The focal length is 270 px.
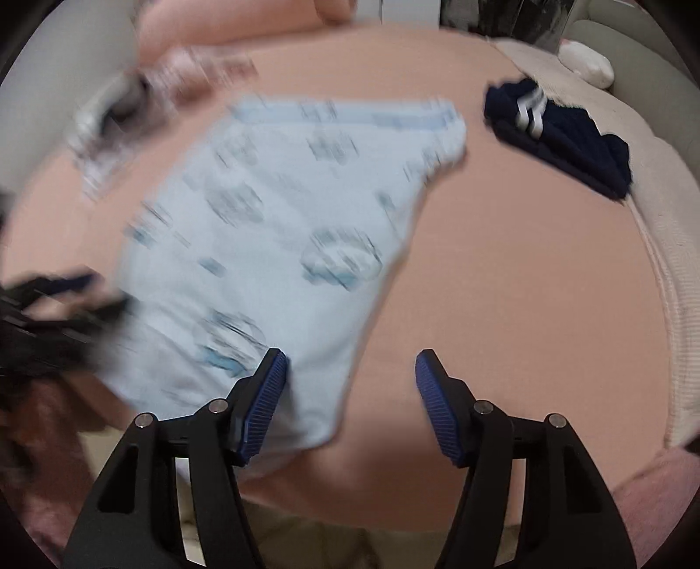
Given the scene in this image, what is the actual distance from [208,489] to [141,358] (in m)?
0.13

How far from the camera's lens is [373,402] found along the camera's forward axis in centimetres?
12.5

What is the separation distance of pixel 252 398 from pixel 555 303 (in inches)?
7.29

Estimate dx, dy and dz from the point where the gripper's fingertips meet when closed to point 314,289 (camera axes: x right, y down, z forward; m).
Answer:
(-0.018, -0.036, 0.010)

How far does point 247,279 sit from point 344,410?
8.9 centimetres

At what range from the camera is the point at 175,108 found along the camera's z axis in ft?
0.98

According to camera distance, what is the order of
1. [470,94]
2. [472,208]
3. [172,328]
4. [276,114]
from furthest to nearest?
[470,94]
[276,114]
[472,208]
[172,328]

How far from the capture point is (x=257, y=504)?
0.10 m

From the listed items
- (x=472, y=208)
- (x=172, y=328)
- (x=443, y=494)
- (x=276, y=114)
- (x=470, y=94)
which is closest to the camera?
(x=443, y=494)

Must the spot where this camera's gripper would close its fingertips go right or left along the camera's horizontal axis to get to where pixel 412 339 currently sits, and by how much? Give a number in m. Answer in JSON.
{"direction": "right", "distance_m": 0.033}

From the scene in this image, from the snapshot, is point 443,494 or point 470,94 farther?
point 470,94

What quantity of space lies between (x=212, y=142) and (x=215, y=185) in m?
0.08

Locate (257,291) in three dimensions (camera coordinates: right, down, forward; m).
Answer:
(-0.050, 0.001, 0.143)

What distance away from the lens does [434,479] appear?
4.09 inches

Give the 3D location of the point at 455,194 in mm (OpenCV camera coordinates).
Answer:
(83, -72, 187)

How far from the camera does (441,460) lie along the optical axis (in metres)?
0.11

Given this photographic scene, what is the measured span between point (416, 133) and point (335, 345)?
0.20 meters

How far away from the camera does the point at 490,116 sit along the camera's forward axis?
23.4 cm

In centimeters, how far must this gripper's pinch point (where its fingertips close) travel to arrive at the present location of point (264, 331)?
4.6

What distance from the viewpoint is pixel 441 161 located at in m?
0.19

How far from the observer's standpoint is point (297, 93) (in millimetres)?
292

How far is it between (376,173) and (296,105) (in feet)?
0.51

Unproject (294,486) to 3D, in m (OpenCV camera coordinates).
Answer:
(-0.026, 0.098, 0.105)

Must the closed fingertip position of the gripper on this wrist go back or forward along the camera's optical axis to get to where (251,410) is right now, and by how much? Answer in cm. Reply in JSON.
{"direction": "back", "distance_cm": 5.6}

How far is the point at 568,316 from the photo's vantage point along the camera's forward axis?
0.14 m

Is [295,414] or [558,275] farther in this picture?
[558,275]

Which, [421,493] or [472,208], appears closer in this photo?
[421,493]
